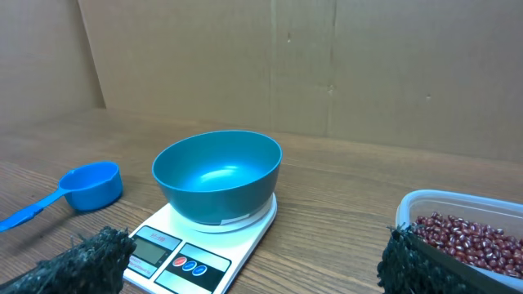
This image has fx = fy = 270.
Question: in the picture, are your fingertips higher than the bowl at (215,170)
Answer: No.

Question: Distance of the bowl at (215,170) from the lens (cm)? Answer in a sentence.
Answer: The z-distance from the camera to the bowl at (215,170) is 42.1 cm.

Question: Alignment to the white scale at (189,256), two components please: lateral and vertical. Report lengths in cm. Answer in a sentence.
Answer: Lining the jaws up with the white scale at (189,256) requires a translation of 8.0 cm to the left and 17.0 cm down.

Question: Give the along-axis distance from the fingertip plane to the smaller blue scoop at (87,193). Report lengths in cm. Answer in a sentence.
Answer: The smaller blue scoop at (87,193) lies ahead of the gripper tips, along the gripper axis, by 25.9 cm.

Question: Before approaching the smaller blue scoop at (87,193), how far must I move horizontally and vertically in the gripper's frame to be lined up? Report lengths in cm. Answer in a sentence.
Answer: The alignment correction needed for the smaller blue scoop at (87,193) in the gripper's frame is 26.1 cm to the left and 15.9 cm down.

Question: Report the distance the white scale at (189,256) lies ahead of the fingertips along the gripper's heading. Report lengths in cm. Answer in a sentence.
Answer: The along-axis distance from the fingertips to the white scale at (189,256) works out to 15.0 cm.

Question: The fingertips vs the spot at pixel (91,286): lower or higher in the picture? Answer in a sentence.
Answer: The fingertips are higher in the picture.

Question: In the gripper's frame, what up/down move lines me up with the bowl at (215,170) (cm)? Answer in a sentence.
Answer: The gripper's vertical error to the bowl at (215,170), expressed in its own frame, is 13.9 cm down.

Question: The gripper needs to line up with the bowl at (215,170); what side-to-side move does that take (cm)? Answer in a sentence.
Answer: Measured left/right from the fingertips, the bowl at (215,170) sits 7.2 cm to the left.

